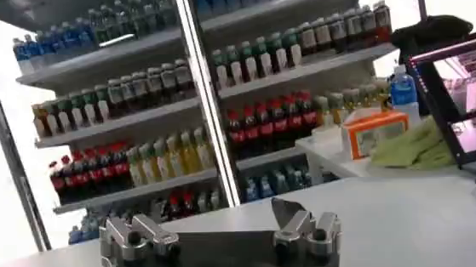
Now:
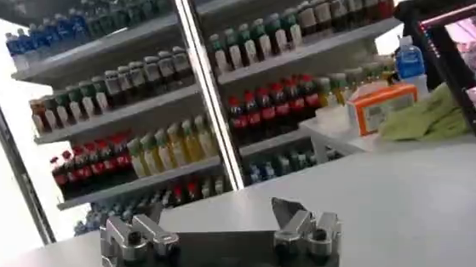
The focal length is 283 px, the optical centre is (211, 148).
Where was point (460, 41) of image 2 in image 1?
[447, 77]
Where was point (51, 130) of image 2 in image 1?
[52, 134]
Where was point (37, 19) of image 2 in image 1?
[44, 26]
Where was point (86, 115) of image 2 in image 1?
[87, 121]
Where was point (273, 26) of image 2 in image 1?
[275, 45]
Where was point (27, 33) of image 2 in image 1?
[34, 39]
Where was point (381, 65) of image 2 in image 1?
[378, 87]
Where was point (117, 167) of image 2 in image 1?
[115, 175]
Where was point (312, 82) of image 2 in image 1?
[310, 101]
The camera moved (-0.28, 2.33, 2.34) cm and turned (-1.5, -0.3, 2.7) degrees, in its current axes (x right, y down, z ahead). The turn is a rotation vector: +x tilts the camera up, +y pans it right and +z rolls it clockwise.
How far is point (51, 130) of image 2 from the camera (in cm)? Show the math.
Same point in image 1: (52, 134)
Lens distortion: small
Without the rotation = (52, 134) rotated by (1.5, 0.3, -2.7) degrees = (53, 134)
Shift in y = 134 − 130 = 4 px, too small to triangulate
Estimated depth ≈ 146.4 cm
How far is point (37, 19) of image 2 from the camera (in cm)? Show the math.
Same point in image 1: (44, 26)
Lens distortion: small
Without the rotation = (44, 26) rotated by (1.5, 0.3, -2.7) degrees = (38, 26)
Shift in y = 26 − 19 = 7 px, too small to triangulate
Estimated depth ≈ 162.9 cm
